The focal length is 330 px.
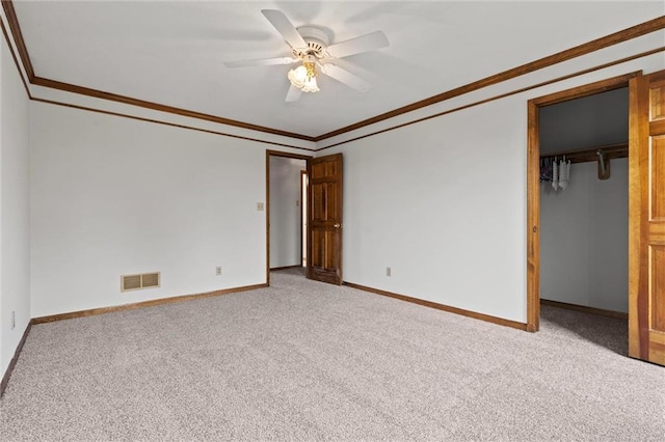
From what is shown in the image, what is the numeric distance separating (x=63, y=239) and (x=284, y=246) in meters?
3.92

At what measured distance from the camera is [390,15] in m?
2.23

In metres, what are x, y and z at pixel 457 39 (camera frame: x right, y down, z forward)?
(0.96, -1.39, 2.55)

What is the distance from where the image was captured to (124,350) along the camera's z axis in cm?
260

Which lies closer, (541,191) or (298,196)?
(541,191)

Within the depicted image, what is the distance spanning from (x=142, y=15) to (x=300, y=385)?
2.63 meters

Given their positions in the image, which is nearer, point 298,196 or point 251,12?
point 251,12

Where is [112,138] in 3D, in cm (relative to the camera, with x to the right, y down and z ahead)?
(-247, -93, 373)

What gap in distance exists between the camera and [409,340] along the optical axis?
2.80 m

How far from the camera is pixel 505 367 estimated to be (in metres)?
2.30

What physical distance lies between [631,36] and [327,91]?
2.51 m

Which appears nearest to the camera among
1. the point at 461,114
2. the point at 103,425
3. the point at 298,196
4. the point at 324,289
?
the point at 103,425

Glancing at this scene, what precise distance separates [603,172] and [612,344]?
1.86 meters

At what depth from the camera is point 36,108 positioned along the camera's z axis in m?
3.30

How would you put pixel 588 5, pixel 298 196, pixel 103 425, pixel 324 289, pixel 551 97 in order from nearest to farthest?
pixel 103 425, pixel 588 5, pixel 551 97, pixel 324 289, pixel 298 196

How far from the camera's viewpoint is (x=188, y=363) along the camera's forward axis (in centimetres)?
236

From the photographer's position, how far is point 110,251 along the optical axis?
371 cm

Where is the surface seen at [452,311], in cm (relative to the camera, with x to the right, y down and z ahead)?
(132, 100, 365)

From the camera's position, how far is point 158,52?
8.91ft

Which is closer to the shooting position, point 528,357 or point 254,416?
point 254,416

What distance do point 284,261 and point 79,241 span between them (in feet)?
12.6

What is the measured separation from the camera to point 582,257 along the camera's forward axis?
3.78 metres

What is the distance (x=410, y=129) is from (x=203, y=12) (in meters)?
2.67
